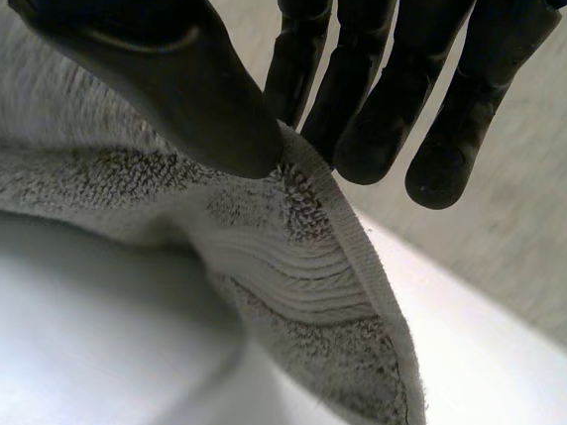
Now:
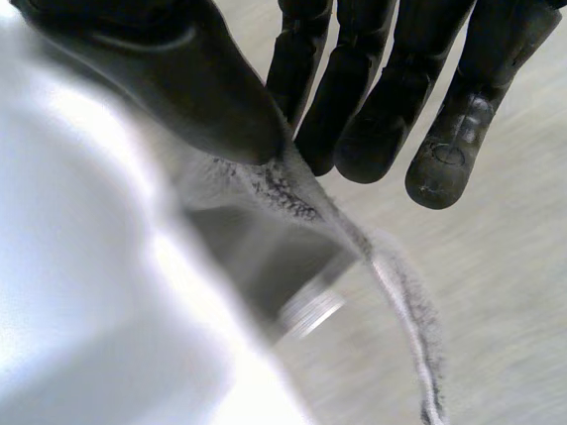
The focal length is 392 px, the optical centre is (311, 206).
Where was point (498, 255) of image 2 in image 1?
out of view
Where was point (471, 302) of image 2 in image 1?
out of view
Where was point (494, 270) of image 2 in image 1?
out of view
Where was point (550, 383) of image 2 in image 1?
out of view
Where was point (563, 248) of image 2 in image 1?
out of view
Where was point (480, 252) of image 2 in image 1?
out of view
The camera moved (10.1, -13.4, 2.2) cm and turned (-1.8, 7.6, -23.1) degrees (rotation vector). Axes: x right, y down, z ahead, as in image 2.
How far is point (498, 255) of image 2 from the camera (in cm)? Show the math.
Match in image 1: out of view, so can't triangulate
Depth by eye ~ 56.1 cm
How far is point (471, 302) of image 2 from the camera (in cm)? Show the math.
Match in image 1: out of view, so can't triangulate
Depth by eye ~ 57.4 cm
